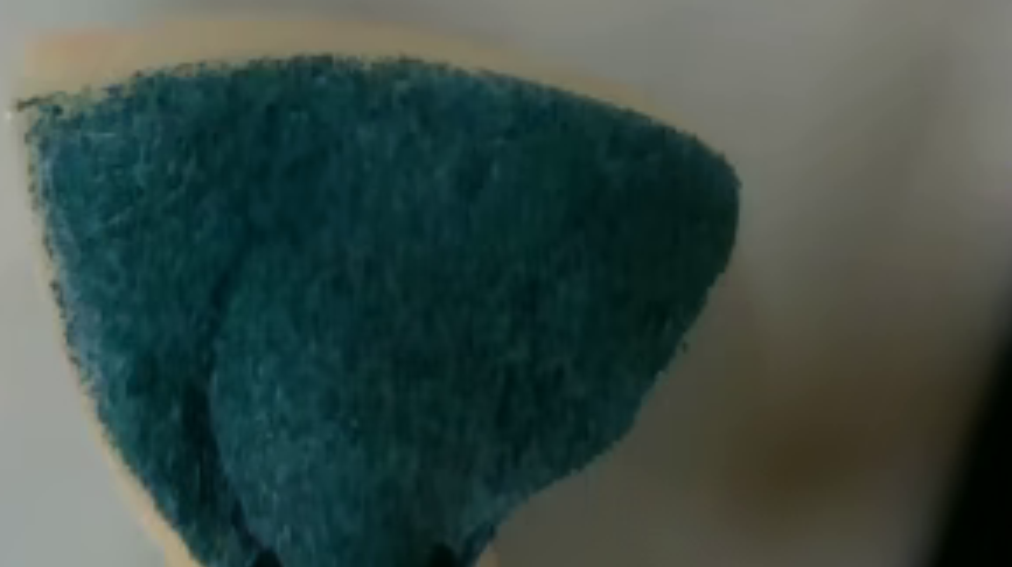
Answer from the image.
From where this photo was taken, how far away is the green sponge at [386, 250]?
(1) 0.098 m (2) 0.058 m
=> (1) 0.098 m
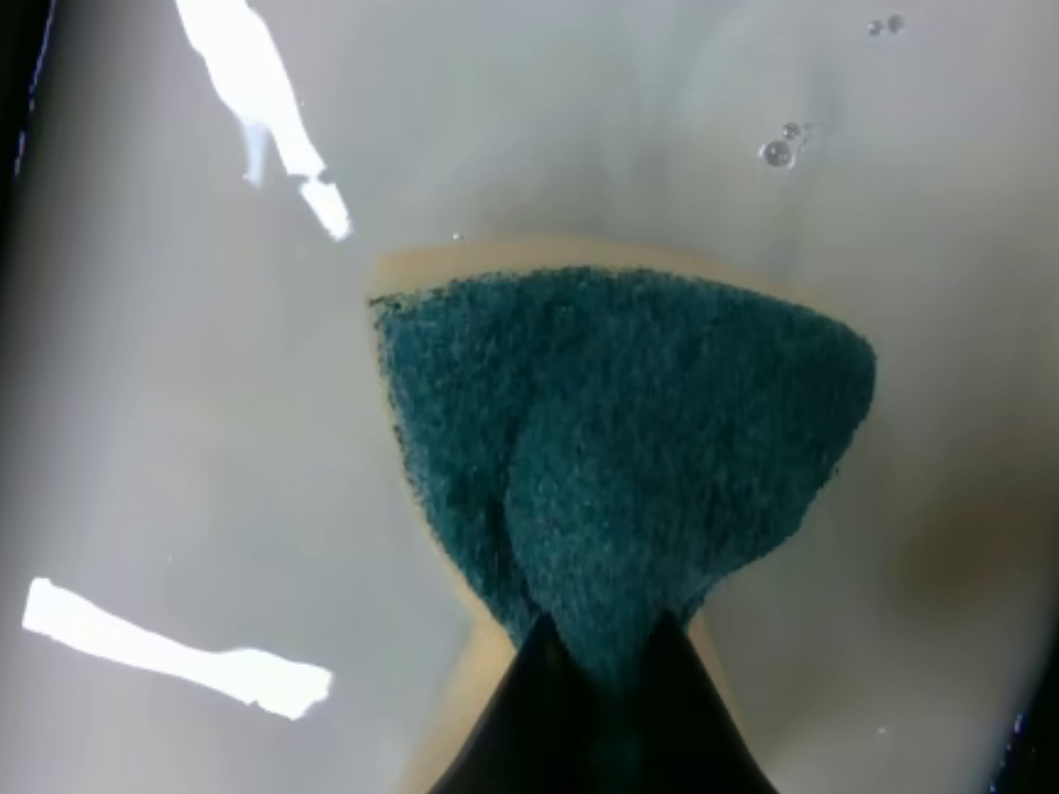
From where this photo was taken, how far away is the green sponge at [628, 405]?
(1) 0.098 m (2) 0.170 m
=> (1) 0.098 m
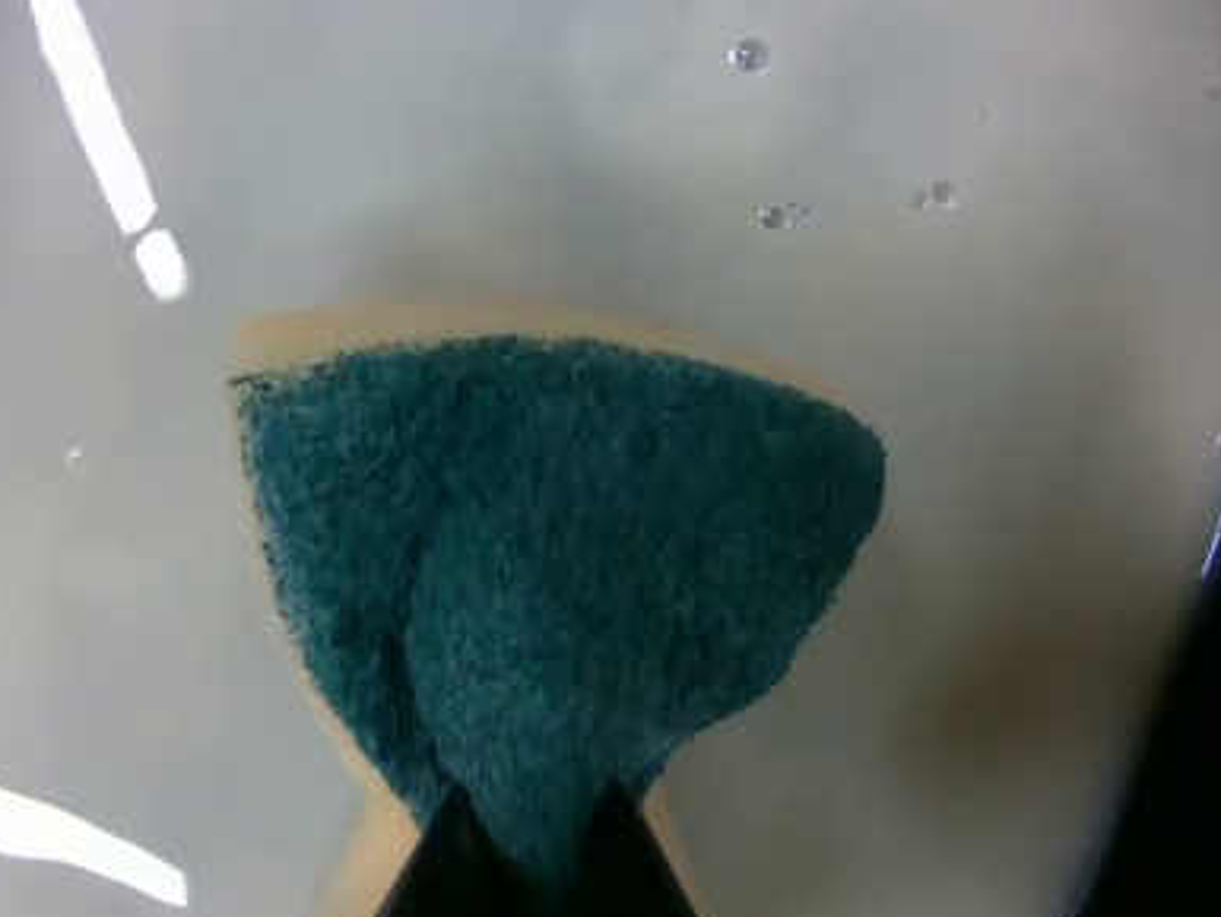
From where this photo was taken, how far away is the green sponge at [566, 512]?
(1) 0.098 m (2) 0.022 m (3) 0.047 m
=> (1) 0.098 m
